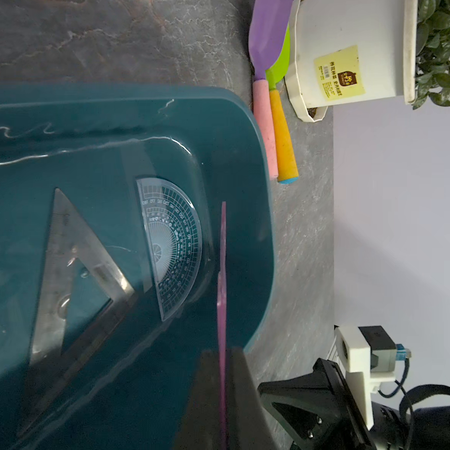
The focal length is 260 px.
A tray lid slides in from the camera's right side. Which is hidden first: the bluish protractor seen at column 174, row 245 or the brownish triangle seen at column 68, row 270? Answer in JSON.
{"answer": "the bluish protractor"}
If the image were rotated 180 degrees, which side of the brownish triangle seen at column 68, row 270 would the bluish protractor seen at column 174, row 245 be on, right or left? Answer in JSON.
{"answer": "left"}
